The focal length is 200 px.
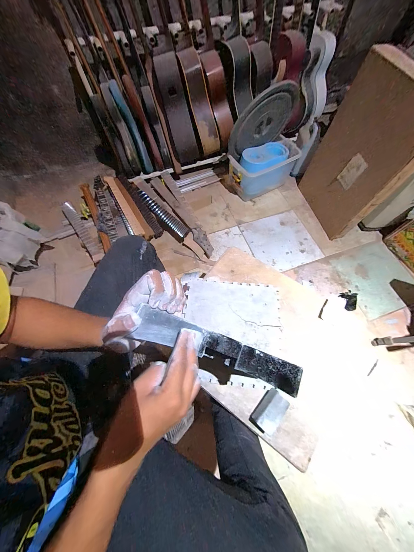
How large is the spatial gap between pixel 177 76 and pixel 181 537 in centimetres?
164.2

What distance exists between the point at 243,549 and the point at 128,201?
1.383 meters

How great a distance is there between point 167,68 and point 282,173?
2.747 feet

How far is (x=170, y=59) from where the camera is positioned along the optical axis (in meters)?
0.967

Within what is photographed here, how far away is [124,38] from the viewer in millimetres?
924

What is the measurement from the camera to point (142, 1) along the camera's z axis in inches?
40.66

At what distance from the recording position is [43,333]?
0.317 m

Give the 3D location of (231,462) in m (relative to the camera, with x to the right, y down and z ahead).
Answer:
(0.056, 0.430, 0.452)

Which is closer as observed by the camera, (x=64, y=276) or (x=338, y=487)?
(x=338, y=487)

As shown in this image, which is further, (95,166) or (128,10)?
(95,166)

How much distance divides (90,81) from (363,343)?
195.3cm

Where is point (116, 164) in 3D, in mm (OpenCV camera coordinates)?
(-689, -849, 1497)

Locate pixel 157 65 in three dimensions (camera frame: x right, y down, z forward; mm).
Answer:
(-248, -1059, 986)

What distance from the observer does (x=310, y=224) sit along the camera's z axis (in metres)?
1.252

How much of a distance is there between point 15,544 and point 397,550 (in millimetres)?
1204

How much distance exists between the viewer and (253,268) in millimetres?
695

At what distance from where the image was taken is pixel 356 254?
1.155 metres

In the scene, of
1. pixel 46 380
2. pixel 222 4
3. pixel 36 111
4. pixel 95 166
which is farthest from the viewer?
pixel 95 166

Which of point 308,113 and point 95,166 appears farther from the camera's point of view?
point 95,166

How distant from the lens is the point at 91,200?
1.237m

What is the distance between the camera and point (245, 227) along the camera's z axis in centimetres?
125.4

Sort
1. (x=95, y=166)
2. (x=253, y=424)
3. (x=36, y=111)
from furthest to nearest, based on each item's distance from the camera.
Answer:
(x=95, y=166) → (x=36, y=111) → (x=253, y=424)

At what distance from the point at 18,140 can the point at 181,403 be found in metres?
1.966
